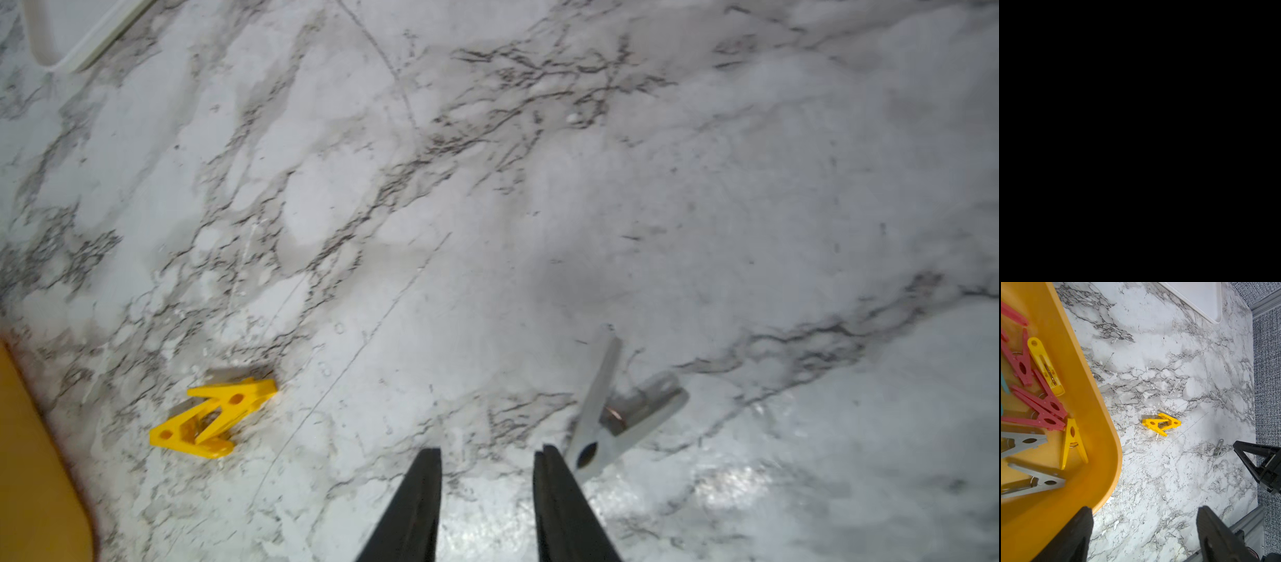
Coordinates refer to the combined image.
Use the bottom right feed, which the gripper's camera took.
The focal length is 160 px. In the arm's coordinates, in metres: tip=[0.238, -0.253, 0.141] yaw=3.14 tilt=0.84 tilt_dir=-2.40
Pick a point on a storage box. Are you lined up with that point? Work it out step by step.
Storage box: pixel (1081, 384)
Where the gripper would land if lowered straight down: (1079, 475)
Offset right in the picture ≈ -0.012 m
Offset up in the picture ≈ 0.091 m
Picture right, in the arm's axes = (cos(yaw), sin(yaw)) = (cos(3.14), sin(3.14)) = (-1.000, 0.002)
Picture up, in the arm's axes = (-sin(yaw), cos(yaw)) = (-0.002, -1.000)
Move = offset right · picture right + offset up · picture up = -0.012 · (-1.000, 0.002) + 0.091 · (-0.002, -1.000) = (0.012, -0.091) m
Goal = tip + move = (0.238, -0.253) + (0.012, -0.091) = (0.250, -0.344) m
Distance to move = √(0.012² + (-0.091)²) = 0.092 m
Lined up (within 0.02 m)? 0.092 ≥ 0.02, so no
